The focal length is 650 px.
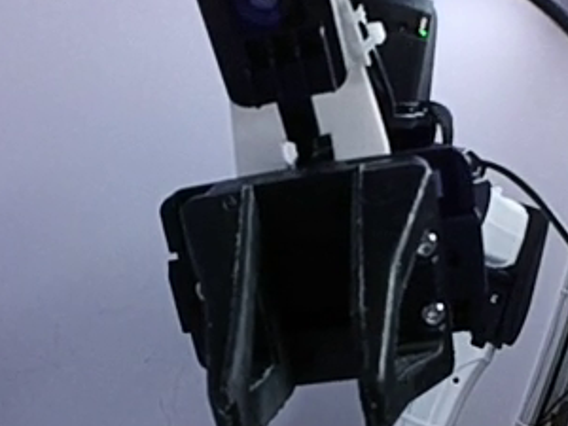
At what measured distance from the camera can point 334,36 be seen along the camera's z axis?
0.568 ft

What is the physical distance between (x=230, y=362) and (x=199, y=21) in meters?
0.611

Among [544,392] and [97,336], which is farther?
[544,392]

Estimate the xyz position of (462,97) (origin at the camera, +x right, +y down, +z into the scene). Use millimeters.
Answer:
(207, -137, 728)

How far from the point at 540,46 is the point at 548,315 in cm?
33.7

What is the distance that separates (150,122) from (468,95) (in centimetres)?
36.3

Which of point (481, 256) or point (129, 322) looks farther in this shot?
point (129, 322)

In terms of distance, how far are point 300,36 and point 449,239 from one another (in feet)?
0.259

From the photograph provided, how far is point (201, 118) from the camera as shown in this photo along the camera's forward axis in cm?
69.8

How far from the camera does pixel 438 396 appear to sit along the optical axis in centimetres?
52.8

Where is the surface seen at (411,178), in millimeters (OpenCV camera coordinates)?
(34, -9, 173)

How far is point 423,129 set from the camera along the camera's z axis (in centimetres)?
28.5

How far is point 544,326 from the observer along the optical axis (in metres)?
0.769

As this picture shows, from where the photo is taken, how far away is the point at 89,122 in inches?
26.97

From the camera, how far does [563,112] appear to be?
741mm

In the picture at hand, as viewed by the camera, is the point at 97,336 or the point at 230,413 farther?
the point at 97,336

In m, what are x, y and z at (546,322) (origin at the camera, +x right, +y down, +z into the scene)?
(0.335, 0.135, 0.768)

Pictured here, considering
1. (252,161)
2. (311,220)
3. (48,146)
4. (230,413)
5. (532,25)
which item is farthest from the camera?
(532,25)

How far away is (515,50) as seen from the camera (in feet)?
2.388

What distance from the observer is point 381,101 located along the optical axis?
253 mm

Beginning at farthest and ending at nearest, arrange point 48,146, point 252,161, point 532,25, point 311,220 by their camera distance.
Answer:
point 532,25 → point 48,146 → point 252,161 → point 311,220

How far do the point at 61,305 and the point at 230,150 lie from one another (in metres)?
0.258

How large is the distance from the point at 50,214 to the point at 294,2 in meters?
0.586
